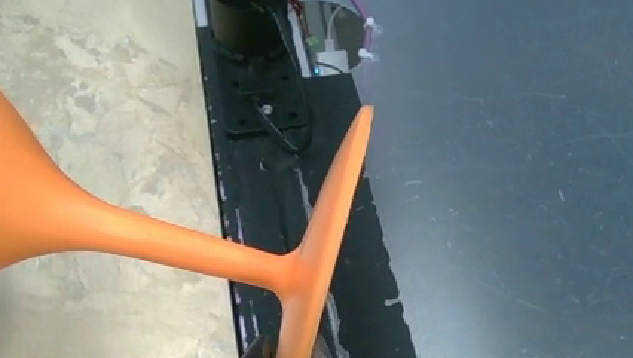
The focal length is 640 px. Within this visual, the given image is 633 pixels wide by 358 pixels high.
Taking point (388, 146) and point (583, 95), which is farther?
point (583, 95)

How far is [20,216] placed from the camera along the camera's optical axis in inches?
4.86

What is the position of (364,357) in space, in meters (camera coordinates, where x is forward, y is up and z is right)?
(0.408, -0.116, 0.032)

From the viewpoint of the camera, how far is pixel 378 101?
535mm

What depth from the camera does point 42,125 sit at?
20.30 inches

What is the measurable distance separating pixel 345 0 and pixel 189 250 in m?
0.508

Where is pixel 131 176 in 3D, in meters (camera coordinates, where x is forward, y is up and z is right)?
(0.491, 0.001, -0.141)

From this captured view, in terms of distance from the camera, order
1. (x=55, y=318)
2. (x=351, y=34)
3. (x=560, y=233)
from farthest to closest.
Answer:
(x=351, y=34) > (x=560, y=233) > (x=55, y=318)

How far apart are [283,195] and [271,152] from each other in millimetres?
42

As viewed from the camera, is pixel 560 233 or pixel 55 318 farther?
pixel 560 233

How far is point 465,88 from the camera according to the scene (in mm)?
547

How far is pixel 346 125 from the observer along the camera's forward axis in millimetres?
517

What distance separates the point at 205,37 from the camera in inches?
22.51

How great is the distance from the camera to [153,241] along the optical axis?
12.8 cm

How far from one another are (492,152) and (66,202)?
0.428m

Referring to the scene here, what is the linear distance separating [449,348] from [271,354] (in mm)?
310

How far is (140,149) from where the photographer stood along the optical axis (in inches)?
19.93

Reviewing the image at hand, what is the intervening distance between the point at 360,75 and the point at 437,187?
0.126 meters

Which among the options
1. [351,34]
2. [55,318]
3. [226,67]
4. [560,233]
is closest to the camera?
[55,318]

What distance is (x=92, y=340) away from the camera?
415 mm

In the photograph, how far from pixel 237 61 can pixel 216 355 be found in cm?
24.5

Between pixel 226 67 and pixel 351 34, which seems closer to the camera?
pixel 226 67

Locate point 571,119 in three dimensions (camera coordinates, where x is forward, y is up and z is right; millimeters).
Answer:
(533, 49, 212)
